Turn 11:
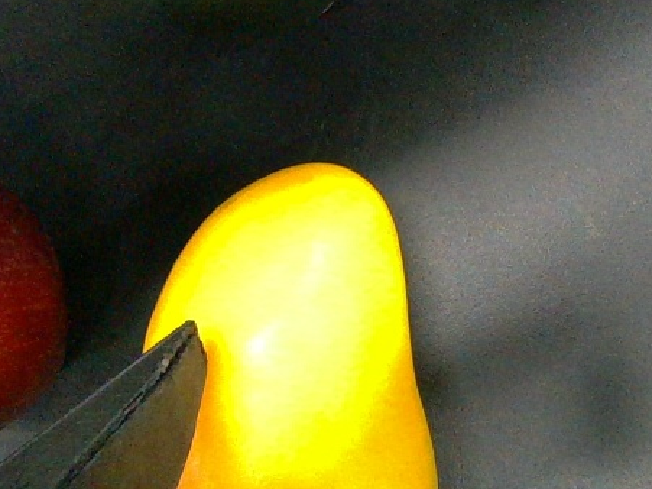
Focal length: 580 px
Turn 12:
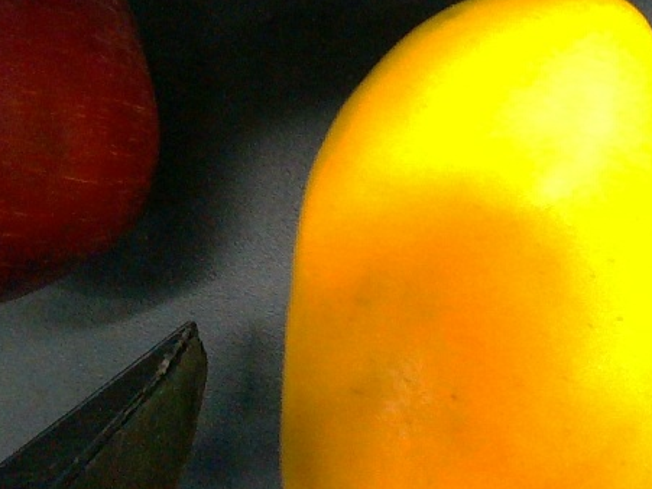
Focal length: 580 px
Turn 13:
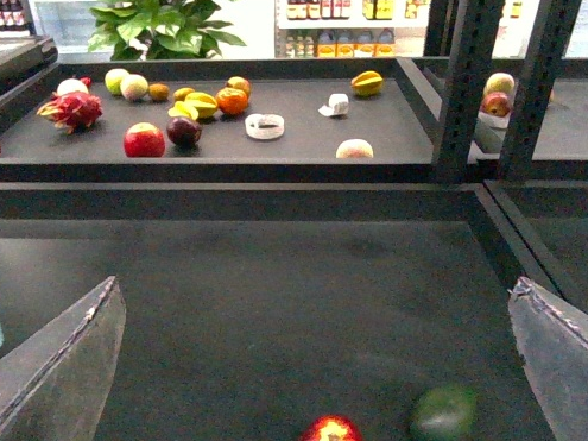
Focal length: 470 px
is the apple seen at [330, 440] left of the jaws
No.

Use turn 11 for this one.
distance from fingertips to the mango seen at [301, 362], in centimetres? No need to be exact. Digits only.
2

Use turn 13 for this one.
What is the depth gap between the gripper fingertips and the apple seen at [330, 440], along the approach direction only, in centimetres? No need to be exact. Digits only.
19

